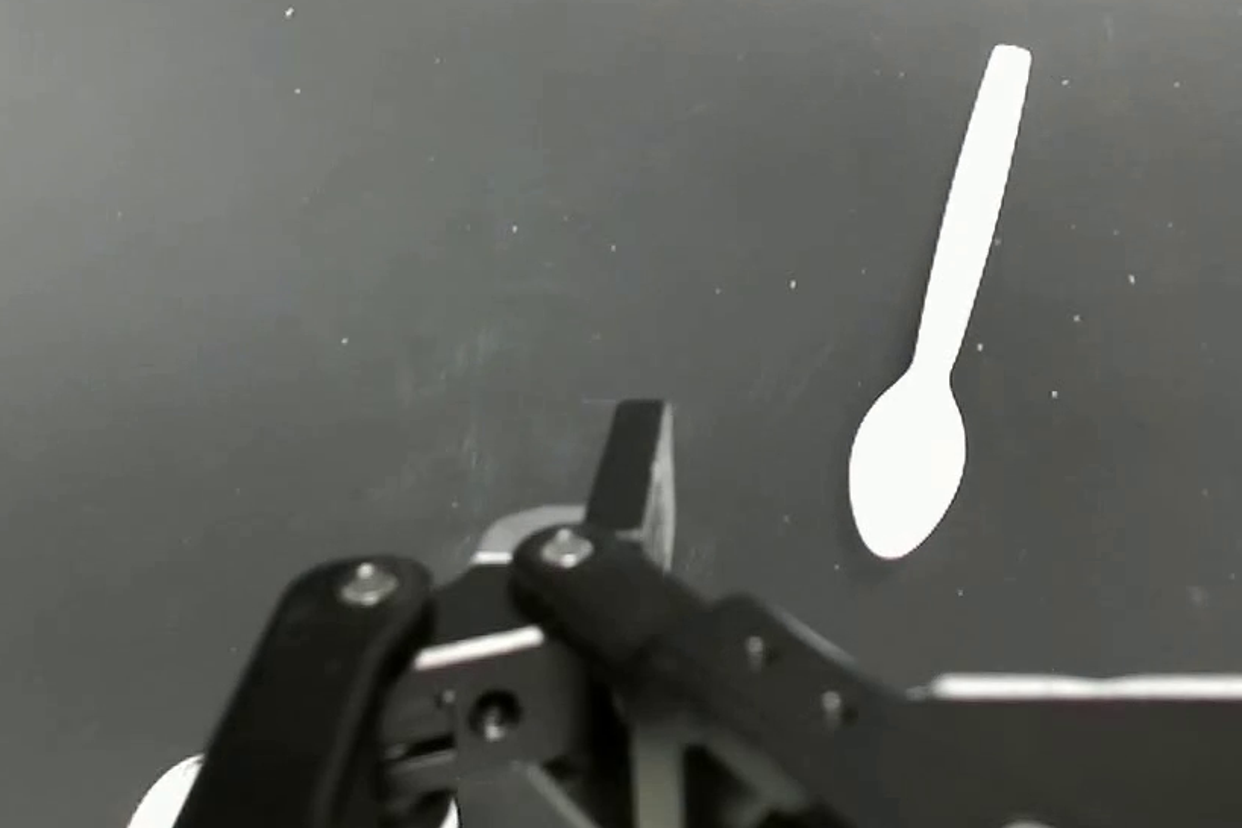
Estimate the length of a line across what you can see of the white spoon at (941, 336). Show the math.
Real span ≈ 15.3 cm
Opposite edges: (879, 556), (1024, 49)
Span in the image = √((1024 - 879)² + (556 - 49)²) = 527 px
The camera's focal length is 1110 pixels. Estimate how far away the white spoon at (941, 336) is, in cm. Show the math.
Depth = focal length · real span / span in the image = 1110 · 15.3 / 527 = 32.2 cm
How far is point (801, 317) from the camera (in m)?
0.32
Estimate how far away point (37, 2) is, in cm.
31.6
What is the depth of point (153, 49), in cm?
31.7
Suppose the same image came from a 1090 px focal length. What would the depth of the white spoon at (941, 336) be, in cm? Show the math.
Depth = focal length · real span / span in the image = 1090 · 15.3 / 527 = 31.6 cm
